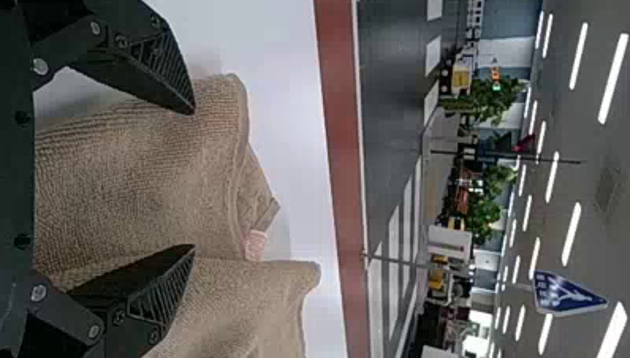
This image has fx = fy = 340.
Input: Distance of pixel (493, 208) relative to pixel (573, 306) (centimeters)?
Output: ~846.2 cm
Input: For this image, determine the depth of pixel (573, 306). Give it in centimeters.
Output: ~252.7 cm
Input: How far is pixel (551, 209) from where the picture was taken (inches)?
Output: ~290.7 in
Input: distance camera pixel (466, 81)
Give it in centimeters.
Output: ~780.2 cm
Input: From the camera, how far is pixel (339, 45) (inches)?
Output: ~97.7 in
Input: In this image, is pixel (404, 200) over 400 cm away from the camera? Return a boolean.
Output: true
